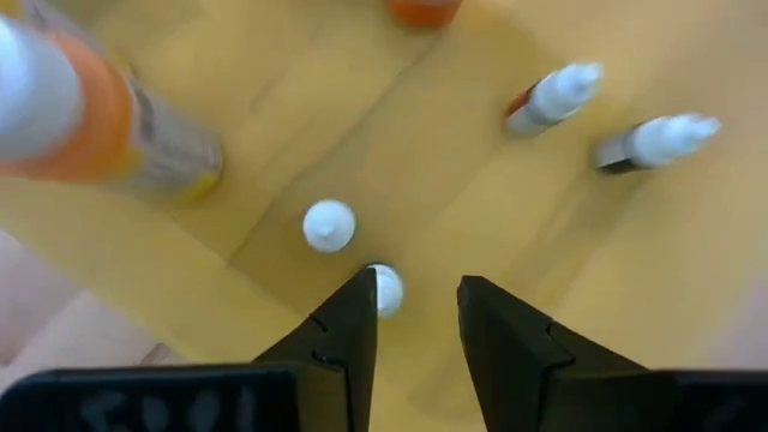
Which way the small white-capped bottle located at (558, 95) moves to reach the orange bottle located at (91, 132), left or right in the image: left.
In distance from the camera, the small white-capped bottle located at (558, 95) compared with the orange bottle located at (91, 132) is farther.
